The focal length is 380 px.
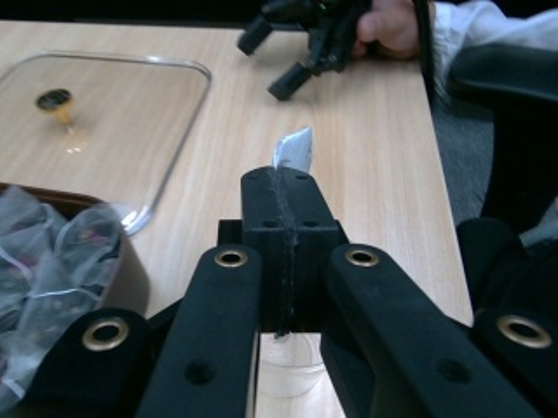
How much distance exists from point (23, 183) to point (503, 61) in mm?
449

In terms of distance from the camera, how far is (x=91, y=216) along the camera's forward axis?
0.21 meters

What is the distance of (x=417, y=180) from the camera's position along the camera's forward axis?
12.82 inches

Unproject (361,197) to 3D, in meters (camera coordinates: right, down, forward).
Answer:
(0.066, -0.009, 0.312)

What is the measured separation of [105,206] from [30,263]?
50mm

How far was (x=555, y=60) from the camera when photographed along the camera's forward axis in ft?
1.20

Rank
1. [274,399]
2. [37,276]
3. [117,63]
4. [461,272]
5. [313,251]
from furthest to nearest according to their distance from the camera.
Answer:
1. [117,63]
2. [461,272]
3. [274,399]
4. [37,276]
5. [313,251]

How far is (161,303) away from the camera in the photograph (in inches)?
9.79

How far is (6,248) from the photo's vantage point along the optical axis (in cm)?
19.1

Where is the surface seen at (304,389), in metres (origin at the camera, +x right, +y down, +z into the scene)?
(0.014, 0.104, 0.218)

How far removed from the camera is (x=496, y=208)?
474mm

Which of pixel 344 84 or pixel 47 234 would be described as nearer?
pixel 47 234

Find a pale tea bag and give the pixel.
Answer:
(295, 150)

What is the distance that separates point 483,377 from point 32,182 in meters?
0.36

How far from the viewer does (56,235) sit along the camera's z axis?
0.20 metres

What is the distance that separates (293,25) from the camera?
0.48 meters

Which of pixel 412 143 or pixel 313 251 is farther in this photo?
pixel 412 143

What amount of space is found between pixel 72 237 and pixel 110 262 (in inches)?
1.07
